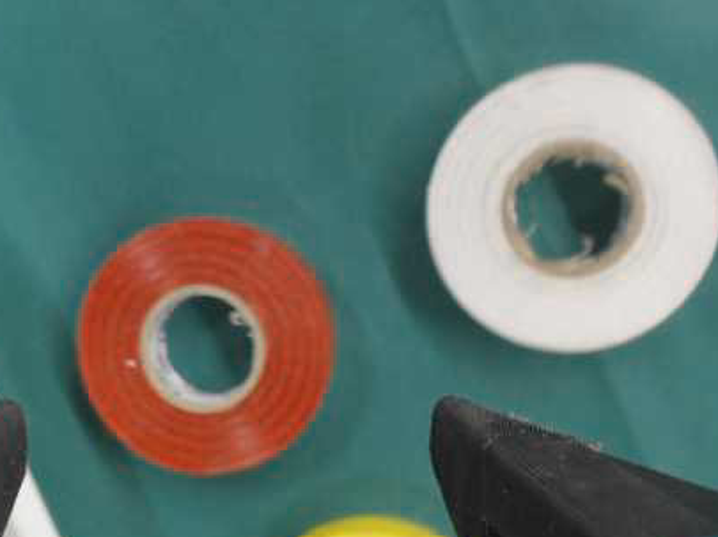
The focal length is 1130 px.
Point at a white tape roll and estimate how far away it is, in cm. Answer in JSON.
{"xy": [582, 110], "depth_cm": 29.6}
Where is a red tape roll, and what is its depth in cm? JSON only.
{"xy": [188, 429], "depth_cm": 32.8}
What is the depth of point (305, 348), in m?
0.32
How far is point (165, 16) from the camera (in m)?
0.33
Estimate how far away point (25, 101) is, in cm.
34.0
